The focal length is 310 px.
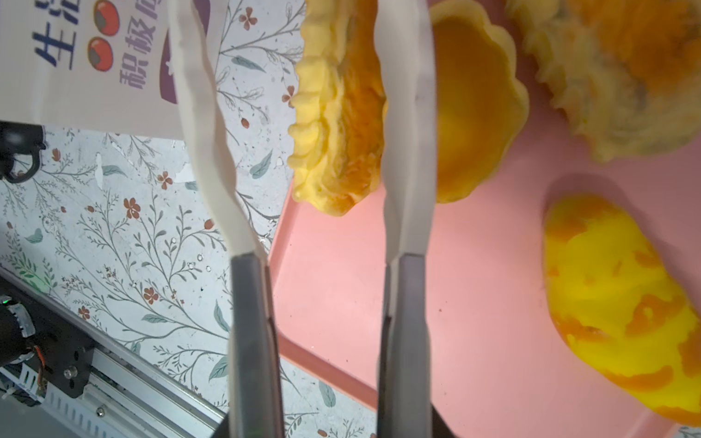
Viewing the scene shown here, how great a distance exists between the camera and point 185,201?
258 millimetres

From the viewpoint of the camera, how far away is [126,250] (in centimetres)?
28.0

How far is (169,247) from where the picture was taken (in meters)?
0.268

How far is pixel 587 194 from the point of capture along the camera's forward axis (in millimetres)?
179

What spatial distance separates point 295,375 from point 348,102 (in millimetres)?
207

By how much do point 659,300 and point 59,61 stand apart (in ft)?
0.996

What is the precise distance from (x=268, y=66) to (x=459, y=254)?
18.4 centimetres

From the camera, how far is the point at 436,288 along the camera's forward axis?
21.8 cm

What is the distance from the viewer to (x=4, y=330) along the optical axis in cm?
28.8

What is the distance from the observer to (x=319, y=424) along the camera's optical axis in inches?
10.15

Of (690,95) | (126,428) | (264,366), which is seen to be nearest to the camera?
(264,366)

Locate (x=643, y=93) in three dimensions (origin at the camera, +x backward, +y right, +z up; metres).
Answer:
(-0.143, 0.127, 0.051)

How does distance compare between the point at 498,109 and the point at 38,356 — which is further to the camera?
the point at 38,356

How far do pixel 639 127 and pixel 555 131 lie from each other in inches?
1.75

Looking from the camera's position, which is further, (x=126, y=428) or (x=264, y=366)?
(x=126, y=428)

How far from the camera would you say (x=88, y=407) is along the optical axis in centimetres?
31.7

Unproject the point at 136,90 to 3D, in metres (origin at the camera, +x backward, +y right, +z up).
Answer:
(-0.178, -0.127, 0.071)

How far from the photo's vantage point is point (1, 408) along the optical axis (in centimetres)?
35.8

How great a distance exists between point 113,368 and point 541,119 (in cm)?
42.5

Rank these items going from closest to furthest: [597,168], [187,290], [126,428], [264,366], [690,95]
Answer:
[264,366], [690,95], [597,168], [187,290], [126,428]

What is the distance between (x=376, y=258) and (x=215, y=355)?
173 millimetres

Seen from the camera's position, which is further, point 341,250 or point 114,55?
point 341,250

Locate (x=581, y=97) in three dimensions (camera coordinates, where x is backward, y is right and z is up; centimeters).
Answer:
(-15.5, 10.9, 5.4)
